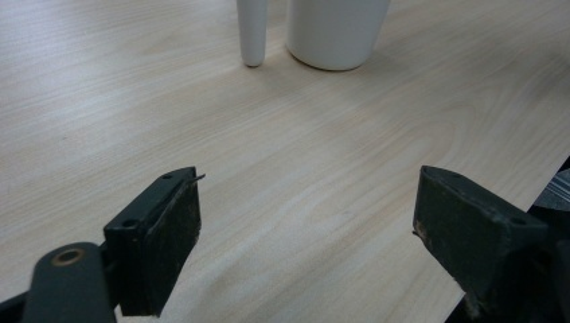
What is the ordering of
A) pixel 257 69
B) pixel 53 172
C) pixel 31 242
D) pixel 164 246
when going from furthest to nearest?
pixel 257 69 → pixel 53 172 → pixel 31 242 → pixel 164 246

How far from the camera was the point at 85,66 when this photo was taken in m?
0.20

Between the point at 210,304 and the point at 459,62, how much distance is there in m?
0.27

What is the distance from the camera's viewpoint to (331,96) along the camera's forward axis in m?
0.20

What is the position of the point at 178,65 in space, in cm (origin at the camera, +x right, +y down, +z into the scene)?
(-7.6, -6.8, 20.8)

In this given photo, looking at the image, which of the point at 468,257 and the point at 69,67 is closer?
the point at 468,257

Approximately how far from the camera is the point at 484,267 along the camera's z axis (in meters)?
0.07

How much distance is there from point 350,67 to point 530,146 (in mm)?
131

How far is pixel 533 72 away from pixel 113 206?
0.34m

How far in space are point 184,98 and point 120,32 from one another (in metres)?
0.10

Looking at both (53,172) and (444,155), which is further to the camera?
(444,155)

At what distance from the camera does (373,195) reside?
5.87 inches

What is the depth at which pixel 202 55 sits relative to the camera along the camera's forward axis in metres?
0.22

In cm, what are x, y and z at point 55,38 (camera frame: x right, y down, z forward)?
(-17.0, -9.1, 21.5)

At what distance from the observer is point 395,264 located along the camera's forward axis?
12.7 centimetres

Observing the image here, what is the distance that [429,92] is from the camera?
0.22m

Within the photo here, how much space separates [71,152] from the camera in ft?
0.48

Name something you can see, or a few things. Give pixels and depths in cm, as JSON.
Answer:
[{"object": "cup", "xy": [336, 34], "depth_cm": 19.8}]
